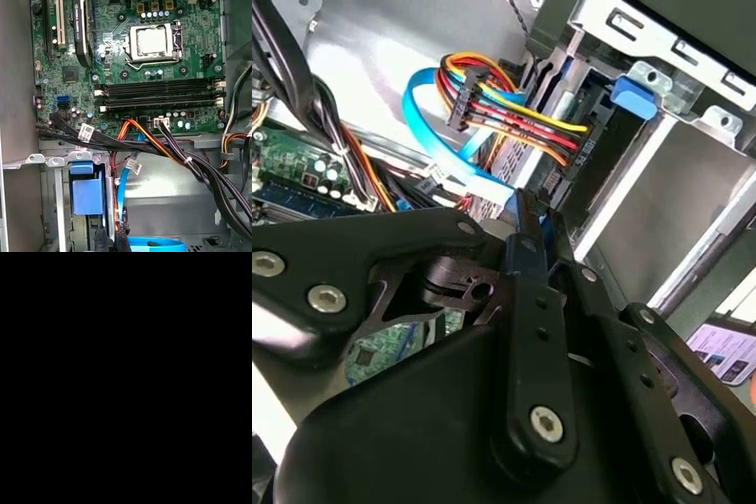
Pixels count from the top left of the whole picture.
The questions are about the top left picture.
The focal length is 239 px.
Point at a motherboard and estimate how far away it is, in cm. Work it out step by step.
Location: (145, 60)
Opposite edges: (35, 68), (223, 68)
Span in pixels = 223 - 35 = 188 px
Real span ≈ 24.1 cm
Depth = focal length × real span / span in pixels = 239 × 24.1 / 188 = 30.6 cm
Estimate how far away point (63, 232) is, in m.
0.181
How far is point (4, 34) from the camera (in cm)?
23.2
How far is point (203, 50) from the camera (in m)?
0.299
